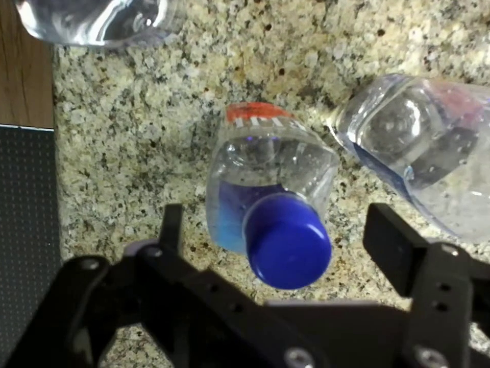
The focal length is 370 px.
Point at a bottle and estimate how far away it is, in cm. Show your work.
Pixel: (275, 162)
Endpoints: (207, 190), (326, 200)
Apparent size = sqrt((326 - 207)^2 + (200 - 190)^2) = 119 px
Real size: about 5.7 cm
Distance = focal length * real size / apparent size = 370 * 5.7 / 119 = 17.7 cm
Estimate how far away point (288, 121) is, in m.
0.205
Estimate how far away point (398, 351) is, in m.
0.073
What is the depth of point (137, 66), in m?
0.285
